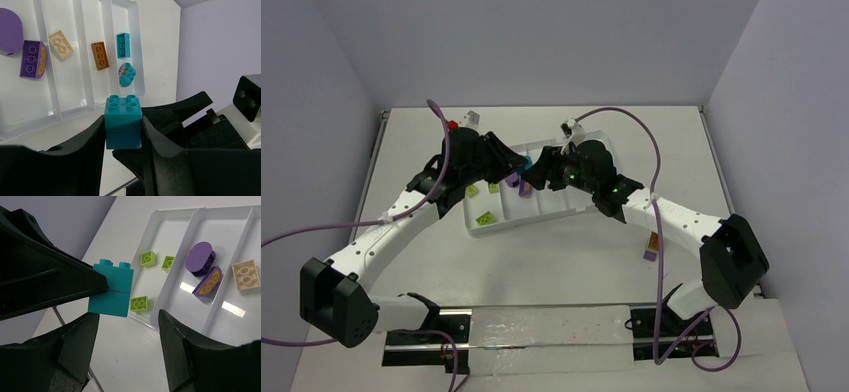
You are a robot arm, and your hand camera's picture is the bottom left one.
Question: Relative to where the hand is now, is the held teal brick at (112, 293) left or right?
Answer: left

Question: From the fingertips, how far forward (along the gripper axis) is the tan brick at (246, 274)?
Answer: 0.108 m

Question: Sideways, where's the tan brick at (246, 274) compared to the fingertips?
Answer: 0.187 m to the right

Question: What distance is the held teal brick at (112, 293) from the camera at?
Answer: 0.126 m

